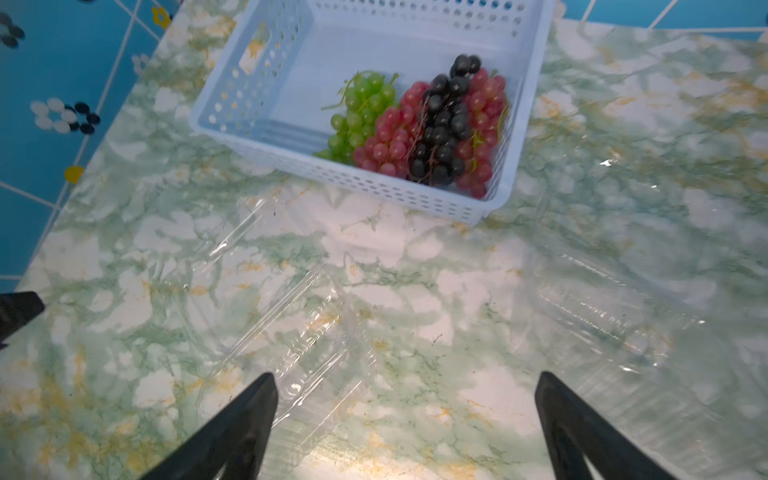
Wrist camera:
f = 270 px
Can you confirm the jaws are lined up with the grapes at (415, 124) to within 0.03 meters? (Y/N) N
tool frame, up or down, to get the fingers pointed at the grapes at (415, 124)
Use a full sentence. For pointing at the grapes at (415, 124), the required vertical shift in the end effector's frame is up.
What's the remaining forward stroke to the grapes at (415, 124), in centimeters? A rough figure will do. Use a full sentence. The axial distance from the jaws to the grapes at (415, 124) is 27 centimeters.
